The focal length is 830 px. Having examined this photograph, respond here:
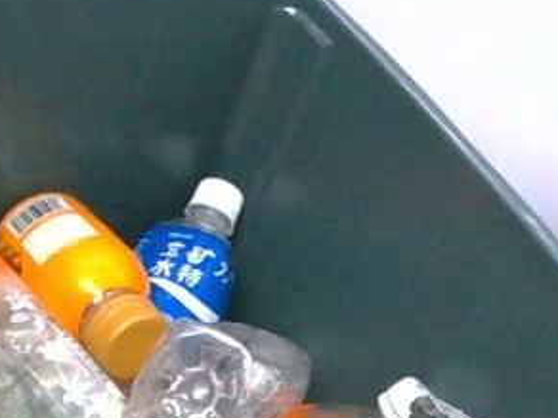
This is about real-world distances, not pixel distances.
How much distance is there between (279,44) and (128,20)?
93mm

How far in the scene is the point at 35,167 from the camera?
1.484ft

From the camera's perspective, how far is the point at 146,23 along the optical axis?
432mm

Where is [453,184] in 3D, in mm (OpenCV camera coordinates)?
(82, -11, 406)

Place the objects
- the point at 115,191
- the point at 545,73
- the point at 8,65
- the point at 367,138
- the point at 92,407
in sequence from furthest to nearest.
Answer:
the point at 545,73 → the point at 115,191 → the point at 367,138 → the point at 8,65 → the point at 92,407

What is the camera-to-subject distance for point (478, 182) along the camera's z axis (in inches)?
15.59

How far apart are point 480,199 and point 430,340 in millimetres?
76

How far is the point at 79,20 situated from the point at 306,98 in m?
0.136

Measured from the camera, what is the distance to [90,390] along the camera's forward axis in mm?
381

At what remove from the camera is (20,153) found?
44.1 cm

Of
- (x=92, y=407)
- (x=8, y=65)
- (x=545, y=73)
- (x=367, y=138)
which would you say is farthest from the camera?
(x=545, y=73)

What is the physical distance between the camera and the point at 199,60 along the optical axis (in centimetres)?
46.7

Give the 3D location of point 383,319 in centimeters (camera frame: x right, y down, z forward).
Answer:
(5.5, 6.0, 44.6)

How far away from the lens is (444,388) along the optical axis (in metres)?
0.414

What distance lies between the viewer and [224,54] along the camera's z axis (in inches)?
18.62

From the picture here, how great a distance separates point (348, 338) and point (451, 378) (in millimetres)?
72

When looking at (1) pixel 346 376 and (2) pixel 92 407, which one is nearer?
(2) pixel 92 407

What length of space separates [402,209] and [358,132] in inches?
1.96

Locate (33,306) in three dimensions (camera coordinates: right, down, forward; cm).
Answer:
(-12.3, 4.8, 40.1)

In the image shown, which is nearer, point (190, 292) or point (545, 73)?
point (190, 292)

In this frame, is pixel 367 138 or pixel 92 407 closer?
pixel 92 407

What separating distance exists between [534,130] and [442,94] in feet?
0.254

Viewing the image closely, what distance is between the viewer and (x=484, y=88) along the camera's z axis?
2.223 ft
